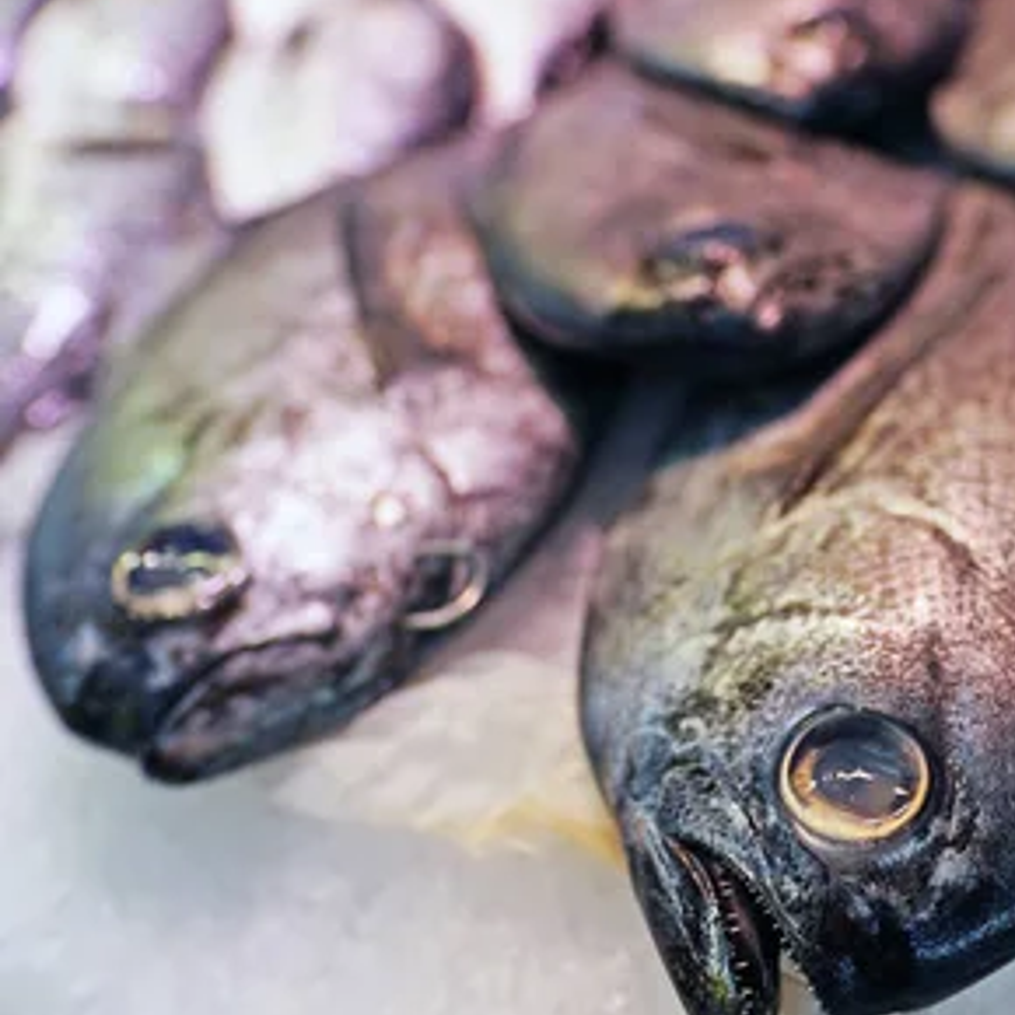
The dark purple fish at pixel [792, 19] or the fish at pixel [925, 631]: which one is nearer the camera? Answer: fish
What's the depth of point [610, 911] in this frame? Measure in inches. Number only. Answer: 22.2
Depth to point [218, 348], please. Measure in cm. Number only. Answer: 64.5
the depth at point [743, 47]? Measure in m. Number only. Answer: 0.690
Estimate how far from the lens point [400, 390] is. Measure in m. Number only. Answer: 0.624
